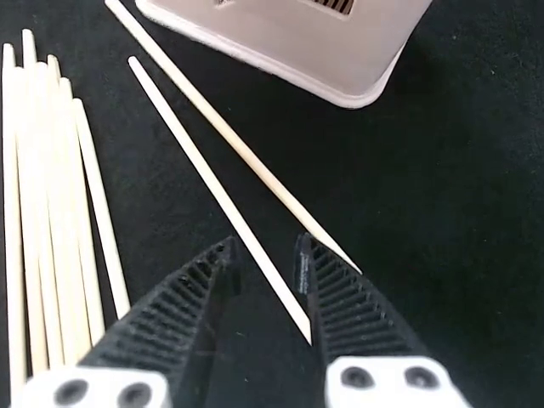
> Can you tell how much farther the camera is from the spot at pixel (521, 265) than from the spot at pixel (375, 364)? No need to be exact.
About 11 cm.
